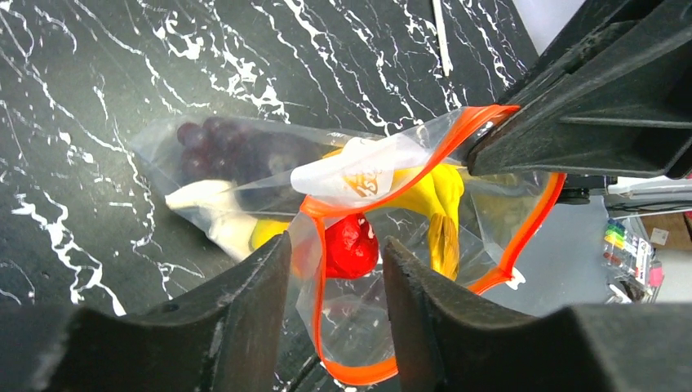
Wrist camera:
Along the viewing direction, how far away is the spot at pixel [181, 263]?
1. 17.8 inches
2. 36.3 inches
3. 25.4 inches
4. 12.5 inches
4. 12.5 inches

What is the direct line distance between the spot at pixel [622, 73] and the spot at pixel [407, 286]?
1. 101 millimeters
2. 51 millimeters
1. 101 millimeters

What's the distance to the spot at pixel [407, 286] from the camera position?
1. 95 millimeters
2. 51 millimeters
1. 95 millimeters

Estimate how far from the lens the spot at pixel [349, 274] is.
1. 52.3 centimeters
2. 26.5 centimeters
2. 26.5 centimeters

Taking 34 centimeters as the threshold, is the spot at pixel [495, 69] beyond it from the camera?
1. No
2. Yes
2. Yes

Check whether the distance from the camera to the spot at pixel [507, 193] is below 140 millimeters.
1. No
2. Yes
1. No

